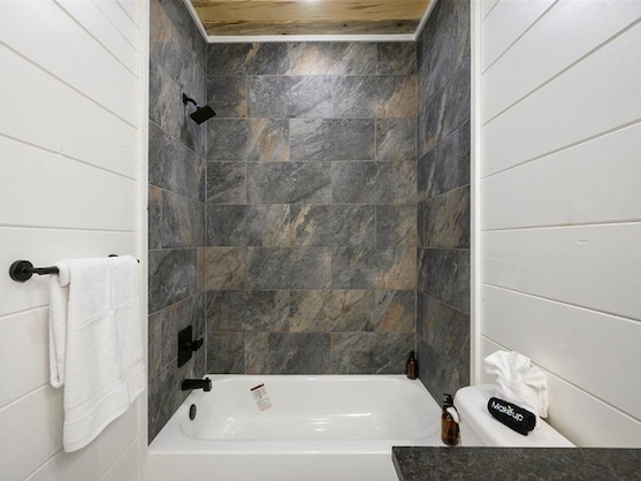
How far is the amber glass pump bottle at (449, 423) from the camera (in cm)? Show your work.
Opposite edges: (450, 394), (450, 446)
Real size ~ 23.0 cm
Size in pixels = 446 - 394 = 52 px
Focal length ~ 320 px
Distance from the camera = focal length * real size / size in pixels = 320 * 23.0 / 52 = 141.5 cm
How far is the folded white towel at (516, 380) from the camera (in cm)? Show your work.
Opposite edges: (484, 363), (549, 394)
Real size ~ 20.2 cm
Size in pixels = sqrt((549 - 484)**2 + (394 - 363)**2) = 72 px
Distance from the camera = focal length * real size / size in pixels = 320 * 20.2 / 72 = 89.8 cm
